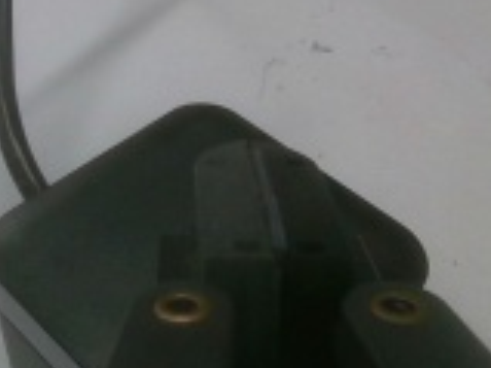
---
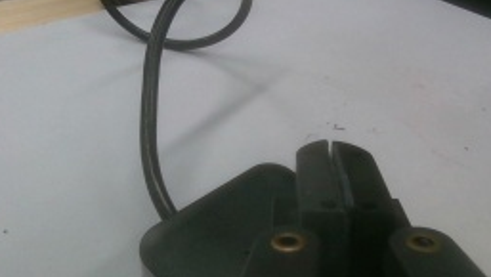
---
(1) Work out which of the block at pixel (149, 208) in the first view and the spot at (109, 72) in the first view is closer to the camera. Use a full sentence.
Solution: Checking the block at pixel (149, 208) in the first view against the spot at (109, 72) in the first view, the one with less depth is the block at pixel (149, 208) in the first view.
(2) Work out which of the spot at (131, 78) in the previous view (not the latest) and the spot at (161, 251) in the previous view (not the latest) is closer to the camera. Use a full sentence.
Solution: For the spot at (131, 78) in the previous view (not the latest) versus the spot at (161, 251) in the previous view (not the latest), closer to the camera is the spot at (161, 251) in the previous view (not the latest).
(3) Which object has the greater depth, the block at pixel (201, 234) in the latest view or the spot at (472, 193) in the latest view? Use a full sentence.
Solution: Of the two, the block at pixel (201, 234) in the latest view and the spot at (472, 193) in the latest view, the farther is the spot at (472, 193) in the latest view.
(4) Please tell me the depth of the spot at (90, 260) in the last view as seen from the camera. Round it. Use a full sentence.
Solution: The scene depth at the spot at (90, 260) in the last view is 0.18 metres.
